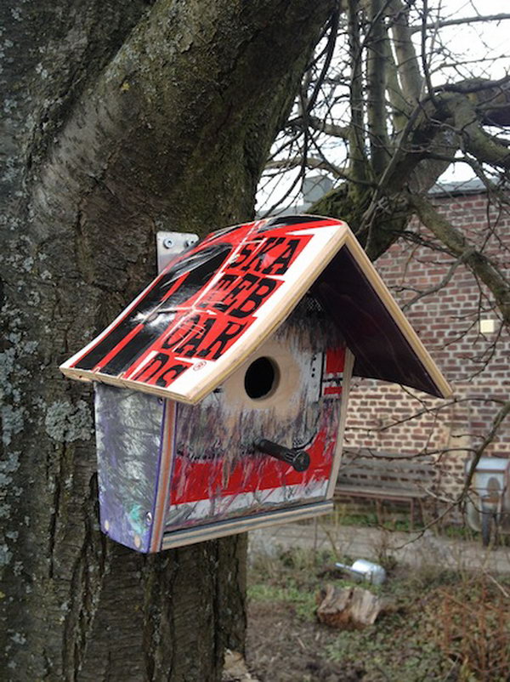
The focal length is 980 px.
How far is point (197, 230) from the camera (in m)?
1.025
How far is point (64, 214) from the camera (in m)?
0.966
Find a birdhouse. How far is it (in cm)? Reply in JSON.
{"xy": [241, 383], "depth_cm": 92.5}
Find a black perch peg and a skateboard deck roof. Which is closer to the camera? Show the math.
Black perch peg: at (284, 453), depth ≈ 90.4 cm
Skateboard deck roof: at (251, 310), depth ≈ 80.9 cm
Depths: 80.9 < 90.4
Closer: skateboard deck roof
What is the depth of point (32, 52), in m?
0.988
